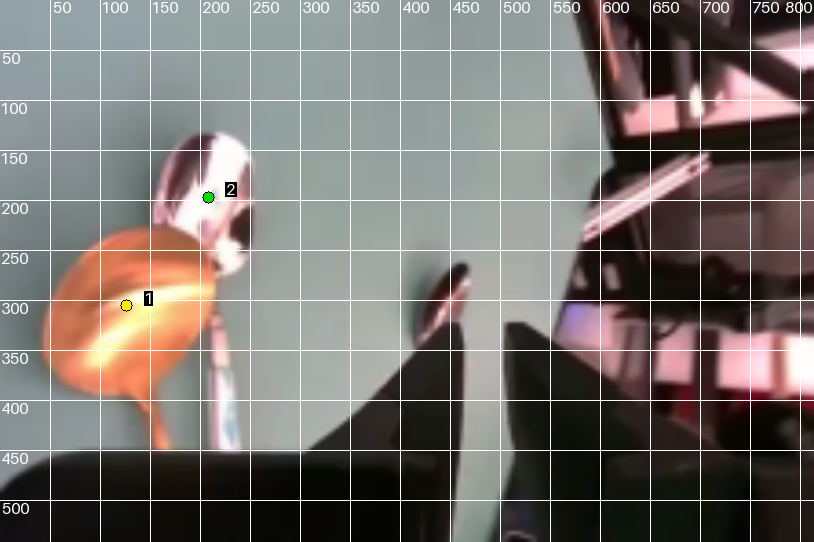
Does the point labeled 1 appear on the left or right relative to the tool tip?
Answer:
Left
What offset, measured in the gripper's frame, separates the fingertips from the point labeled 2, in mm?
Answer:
79 mm to the left, 14 mm up and 65 mm forward
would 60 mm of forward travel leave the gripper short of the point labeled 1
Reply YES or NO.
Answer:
NO
